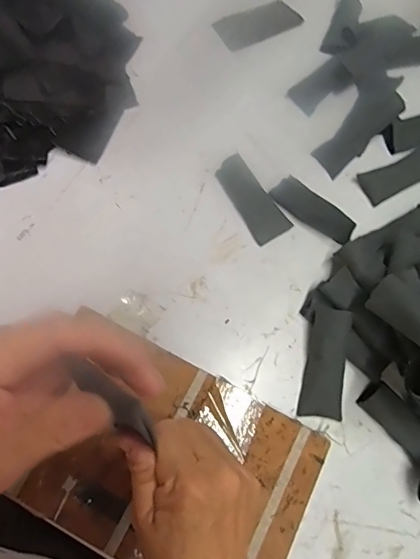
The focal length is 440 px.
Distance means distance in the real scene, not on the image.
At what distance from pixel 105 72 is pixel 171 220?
0.21 meters

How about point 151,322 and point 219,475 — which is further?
point 151,322

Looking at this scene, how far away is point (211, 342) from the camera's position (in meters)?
0.45

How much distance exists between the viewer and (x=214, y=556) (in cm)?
22.5

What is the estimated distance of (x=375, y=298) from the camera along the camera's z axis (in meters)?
0.40

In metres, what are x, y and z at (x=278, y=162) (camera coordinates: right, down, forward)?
(0.080, -0.141, 0.549)

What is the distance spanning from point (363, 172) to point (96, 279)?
1.120 feet

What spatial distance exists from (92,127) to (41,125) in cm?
5.9

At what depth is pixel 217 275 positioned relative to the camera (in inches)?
18.69

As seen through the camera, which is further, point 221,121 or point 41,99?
point 221,121

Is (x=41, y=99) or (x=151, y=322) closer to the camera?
(x=151, y=322)

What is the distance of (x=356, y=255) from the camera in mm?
468

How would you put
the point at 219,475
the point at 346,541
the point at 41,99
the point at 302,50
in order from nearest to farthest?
the point at 219,475 < the point at 346,541 < the point at 41,99 < the point at 302,50

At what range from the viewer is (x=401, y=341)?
1.340 ft

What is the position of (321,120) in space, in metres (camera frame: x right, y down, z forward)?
(0.138, -0.198, 0.576)

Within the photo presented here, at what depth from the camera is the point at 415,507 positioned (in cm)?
41.1

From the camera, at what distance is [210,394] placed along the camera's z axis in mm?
414

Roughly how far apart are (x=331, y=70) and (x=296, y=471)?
49.7 centimetres

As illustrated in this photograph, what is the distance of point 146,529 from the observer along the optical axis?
0.22 metres

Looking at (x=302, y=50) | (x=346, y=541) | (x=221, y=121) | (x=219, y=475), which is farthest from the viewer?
(x=302, y=50)

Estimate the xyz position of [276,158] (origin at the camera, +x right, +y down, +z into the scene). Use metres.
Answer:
(0.079, -0.146, 0.551)

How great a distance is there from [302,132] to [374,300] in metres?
0.27

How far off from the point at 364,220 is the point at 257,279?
0.496ft
